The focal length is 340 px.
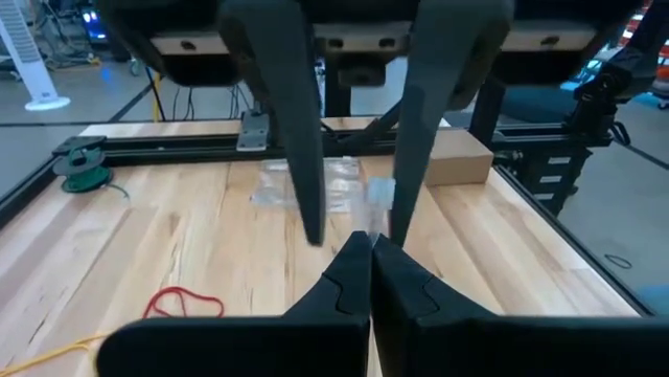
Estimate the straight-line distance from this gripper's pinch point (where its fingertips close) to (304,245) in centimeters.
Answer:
32.0

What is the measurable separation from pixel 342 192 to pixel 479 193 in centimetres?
21.6

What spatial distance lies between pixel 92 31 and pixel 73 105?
4.725 ft

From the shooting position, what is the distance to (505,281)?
0.38 metres

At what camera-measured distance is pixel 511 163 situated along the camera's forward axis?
2.224ft

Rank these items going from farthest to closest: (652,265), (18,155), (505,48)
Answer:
(18,155), (652,265), (505,48)

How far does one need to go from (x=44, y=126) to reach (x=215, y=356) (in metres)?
3.23

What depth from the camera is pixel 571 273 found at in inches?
15.43

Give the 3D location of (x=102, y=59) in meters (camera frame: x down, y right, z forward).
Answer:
(-1.554, -2.756, 3.937)

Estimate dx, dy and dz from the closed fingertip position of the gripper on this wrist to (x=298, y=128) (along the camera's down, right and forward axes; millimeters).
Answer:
(-40, -23, 2)

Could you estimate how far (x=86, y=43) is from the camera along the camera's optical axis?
3.71 metres

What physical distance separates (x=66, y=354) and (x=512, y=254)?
0.48 meters

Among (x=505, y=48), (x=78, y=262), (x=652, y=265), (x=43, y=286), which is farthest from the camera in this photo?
(x=652, y=265)

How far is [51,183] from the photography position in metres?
0.52

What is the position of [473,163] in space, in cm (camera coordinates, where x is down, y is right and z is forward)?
(-4.4, 21.4, 53.3)

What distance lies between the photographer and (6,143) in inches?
85.89

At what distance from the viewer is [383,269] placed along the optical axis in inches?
3.11

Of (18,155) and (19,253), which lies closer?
(19,253)

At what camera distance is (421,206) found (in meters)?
0.50

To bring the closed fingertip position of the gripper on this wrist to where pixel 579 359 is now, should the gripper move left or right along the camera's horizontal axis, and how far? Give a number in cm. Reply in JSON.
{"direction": "right", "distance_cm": 1.6}

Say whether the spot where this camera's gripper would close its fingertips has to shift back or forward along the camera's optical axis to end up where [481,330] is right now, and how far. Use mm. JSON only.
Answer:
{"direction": "back", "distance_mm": 71}

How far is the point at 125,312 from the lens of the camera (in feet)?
1.09

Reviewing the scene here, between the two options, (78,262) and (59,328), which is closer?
(59,328)

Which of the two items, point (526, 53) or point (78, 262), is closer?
point (526, 53)

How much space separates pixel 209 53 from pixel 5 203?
1.615 ft

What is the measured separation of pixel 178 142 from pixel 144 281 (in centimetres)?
31.4

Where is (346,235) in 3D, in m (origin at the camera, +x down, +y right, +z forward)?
(0.057, 0.012, 0.441)
